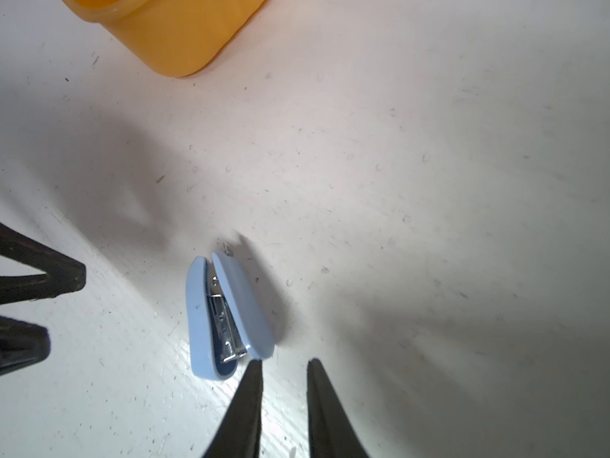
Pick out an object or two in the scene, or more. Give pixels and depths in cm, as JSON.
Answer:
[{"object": "yellow tray", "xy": [174, 35], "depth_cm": 15.8}]

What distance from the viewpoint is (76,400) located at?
6.28 inches

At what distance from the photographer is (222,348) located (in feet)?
0.418

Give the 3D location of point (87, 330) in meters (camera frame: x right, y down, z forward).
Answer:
(-0.152, 0.066, 0.168)

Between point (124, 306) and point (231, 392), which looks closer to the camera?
point (231, 392)

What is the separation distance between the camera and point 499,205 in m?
0.135

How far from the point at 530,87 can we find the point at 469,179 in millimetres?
56

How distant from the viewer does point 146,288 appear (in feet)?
0.542

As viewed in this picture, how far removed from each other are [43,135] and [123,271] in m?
0.172

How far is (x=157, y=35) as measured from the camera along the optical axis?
0.153m

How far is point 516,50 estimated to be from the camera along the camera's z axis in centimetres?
14.9

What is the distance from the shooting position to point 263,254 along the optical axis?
15.3 cm

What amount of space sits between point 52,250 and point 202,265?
68 millimetres

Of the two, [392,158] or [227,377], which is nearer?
[227,377]

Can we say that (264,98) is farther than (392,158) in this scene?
Yes

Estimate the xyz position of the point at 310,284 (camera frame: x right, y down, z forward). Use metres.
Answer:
(0.002, 0.029, 0.145)

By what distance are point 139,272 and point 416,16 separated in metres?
0.239

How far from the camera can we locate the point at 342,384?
132mm
